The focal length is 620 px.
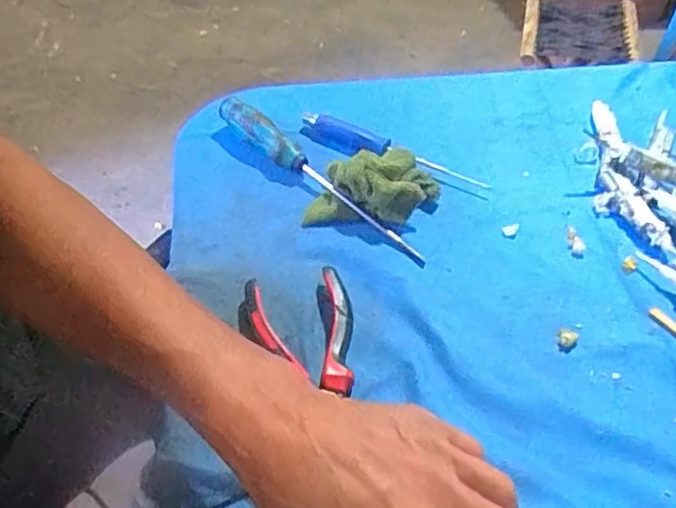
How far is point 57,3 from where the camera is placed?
1.974m

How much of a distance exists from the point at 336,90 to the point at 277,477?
472 millimetres

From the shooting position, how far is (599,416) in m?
0.416

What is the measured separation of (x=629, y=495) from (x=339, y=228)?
28.3 centimetres

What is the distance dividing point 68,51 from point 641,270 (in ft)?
5.988

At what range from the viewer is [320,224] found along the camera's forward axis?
20.37 inches

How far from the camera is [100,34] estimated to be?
1908 millimetres

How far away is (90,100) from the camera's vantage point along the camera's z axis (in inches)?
67.79

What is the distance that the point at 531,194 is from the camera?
0.560 m

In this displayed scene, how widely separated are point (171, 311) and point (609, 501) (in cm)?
28.5

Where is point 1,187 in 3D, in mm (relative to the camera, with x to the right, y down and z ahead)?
(-185, -37, 340)

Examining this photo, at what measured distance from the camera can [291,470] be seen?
0.283 m

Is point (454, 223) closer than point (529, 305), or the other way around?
point (529, 305)

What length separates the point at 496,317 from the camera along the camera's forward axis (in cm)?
47.0

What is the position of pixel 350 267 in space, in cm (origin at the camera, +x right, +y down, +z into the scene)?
(1.0, 1.1, 49.4)

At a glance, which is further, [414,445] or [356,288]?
[356,288]

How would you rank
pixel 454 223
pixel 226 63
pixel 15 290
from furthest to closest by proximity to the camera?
pixel 226 63
pixel 454 223
pixel 15 290

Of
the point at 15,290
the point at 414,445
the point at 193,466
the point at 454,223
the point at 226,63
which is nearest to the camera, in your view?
the point at 414,445

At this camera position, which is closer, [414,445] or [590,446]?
[414,445]

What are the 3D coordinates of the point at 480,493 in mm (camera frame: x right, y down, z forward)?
(68, 115, 296)

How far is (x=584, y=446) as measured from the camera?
15.81 inches

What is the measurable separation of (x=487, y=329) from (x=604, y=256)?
0.132m

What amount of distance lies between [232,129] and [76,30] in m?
1.607
